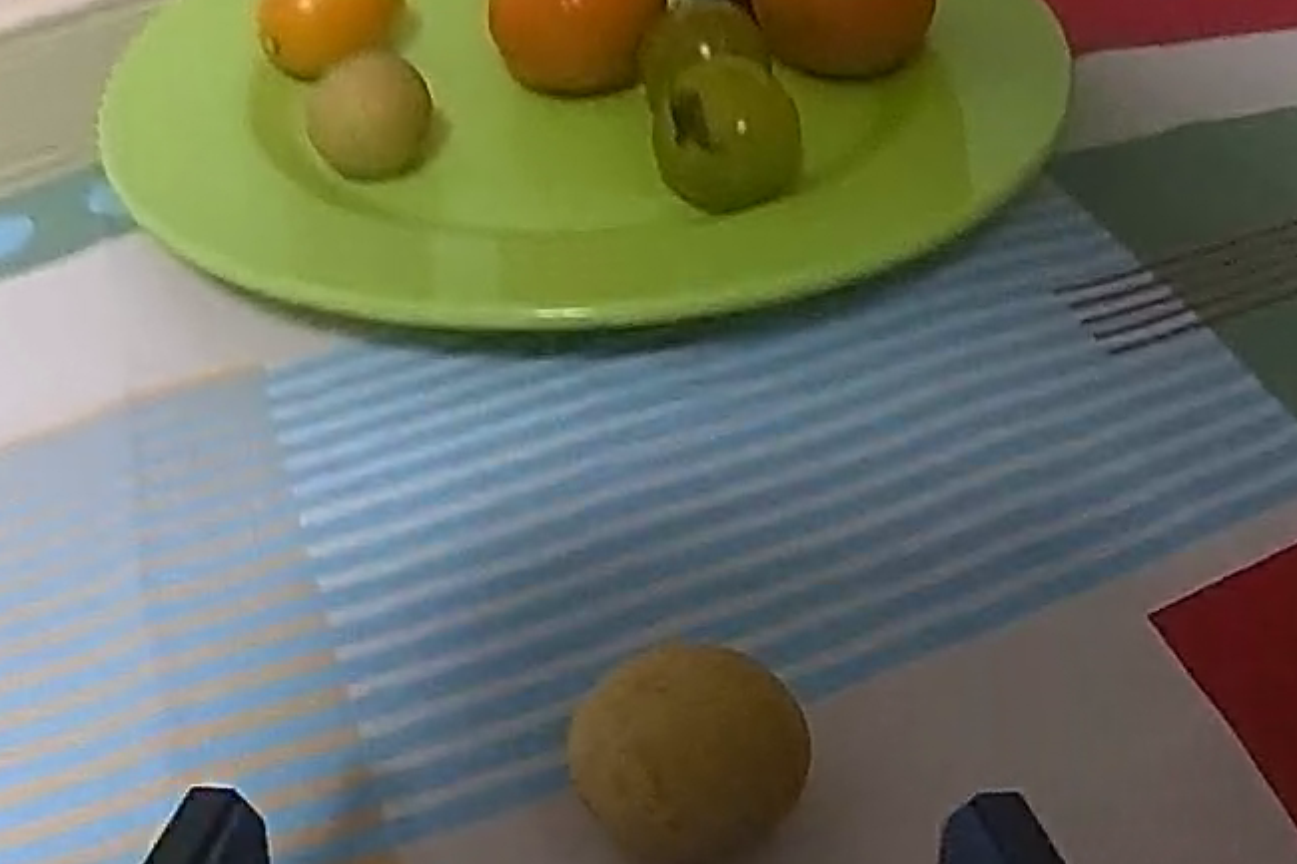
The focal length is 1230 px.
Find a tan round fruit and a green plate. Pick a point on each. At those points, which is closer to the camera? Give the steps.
Tan round fruit: at (689, 739), depth ~ 13.6 cm
Green plate: at (543, 216), depth ~ 23.3 cm
Compare the depths: 13.6 < 23.3
Closer: tan round fruit
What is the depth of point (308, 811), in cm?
15.4
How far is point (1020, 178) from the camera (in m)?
0.213
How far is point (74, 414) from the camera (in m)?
0.209
